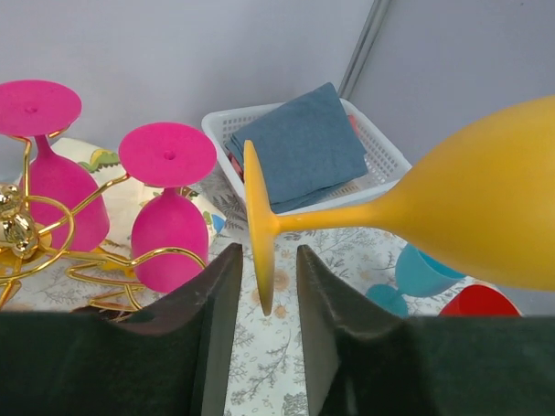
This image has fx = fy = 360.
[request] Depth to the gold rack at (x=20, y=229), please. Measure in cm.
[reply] It's 21.2 cm away.
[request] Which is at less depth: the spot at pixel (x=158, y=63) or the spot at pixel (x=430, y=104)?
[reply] The spot at pixel (x=158, y=63), by the look of it.
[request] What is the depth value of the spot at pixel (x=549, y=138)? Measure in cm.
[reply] The spot at pixel (x=549, y=138) sits about 12.0 cm away.
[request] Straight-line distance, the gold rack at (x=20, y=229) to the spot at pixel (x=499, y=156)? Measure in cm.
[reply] It's about 25.3 cm.
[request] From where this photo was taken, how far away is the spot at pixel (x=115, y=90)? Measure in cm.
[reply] 58.7 cm.
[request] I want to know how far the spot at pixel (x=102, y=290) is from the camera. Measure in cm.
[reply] Somewhere near 50.4 cm.
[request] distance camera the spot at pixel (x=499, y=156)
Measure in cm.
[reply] 12.6 cm, roughly.
